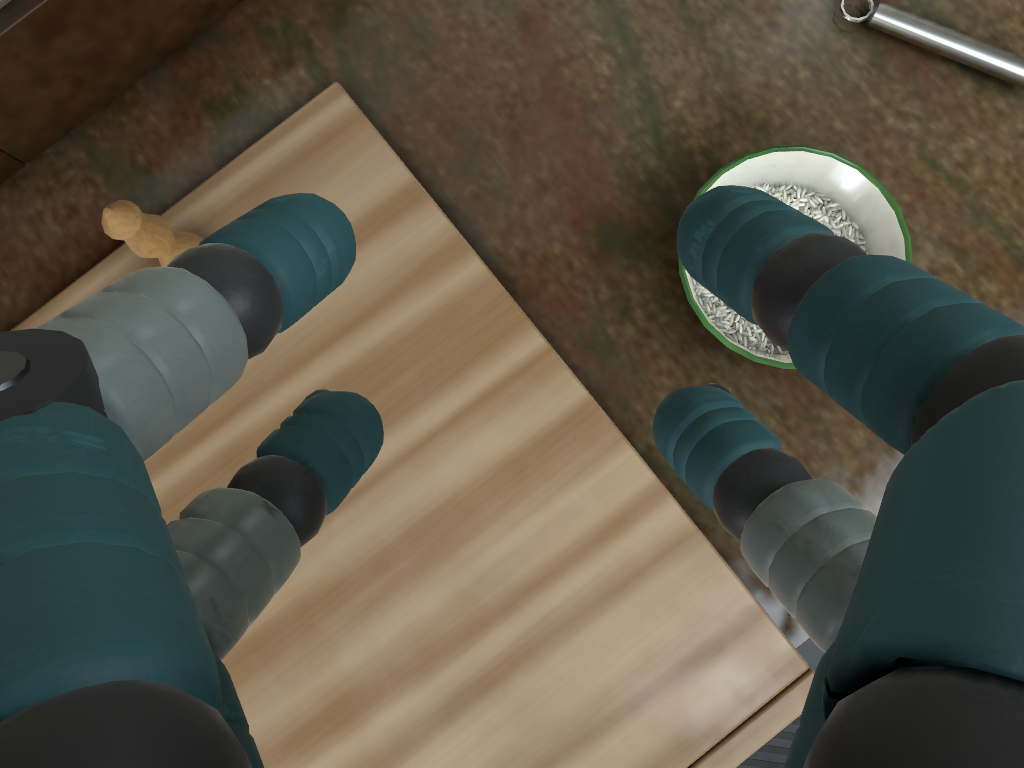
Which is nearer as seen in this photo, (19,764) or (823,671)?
(19,764)

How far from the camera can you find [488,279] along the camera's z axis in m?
0.506

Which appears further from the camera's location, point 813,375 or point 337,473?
point 337,473

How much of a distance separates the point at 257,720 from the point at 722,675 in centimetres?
29.6

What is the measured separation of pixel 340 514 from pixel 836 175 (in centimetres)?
38.3

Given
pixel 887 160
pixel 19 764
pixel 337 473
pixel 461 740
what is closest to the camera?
pixel 19 764

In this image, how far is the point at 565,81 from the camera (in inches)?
21.25

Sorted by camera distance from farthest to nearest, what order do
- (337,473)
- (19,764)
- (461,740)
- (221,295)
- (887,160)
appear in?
1. (887,160)
2. (461,740)
3. (337,473)
4. (221,295)
5. (19,764)

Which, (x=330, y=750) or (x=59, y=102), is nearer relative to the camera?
(x=330, y=750)

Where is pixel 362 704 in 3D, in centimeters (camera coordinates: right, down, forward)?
(-9.5, 20.4, 47.9)

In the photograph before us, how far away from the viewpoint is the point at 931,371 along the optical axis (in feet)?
0.252

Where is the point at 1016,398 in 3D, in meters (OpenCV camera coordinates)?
(0.044, 0.001, 0.066)

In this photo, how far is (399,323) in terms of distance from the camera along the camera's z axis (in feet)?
1.659

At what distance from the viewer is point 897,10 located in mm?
517

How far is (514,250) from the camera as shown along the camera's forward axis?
52.8 centimetres

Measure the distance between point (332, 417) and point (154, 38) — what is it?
1.727 feet

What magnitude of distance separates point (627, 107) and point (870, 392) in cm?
49.6

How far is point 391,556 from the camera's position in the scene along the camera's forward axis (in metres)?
0.489

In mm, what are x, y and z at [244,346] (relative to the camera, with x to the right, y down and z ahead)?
(-33, -5, 93)

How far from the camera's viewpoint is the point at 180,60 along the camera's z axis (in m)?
0.557

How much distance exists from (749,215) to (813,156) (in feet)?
1.344

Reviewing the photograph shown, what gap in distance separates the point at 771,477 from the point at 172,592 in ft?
0.287

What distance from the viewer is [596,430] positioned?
49.1 centimetres
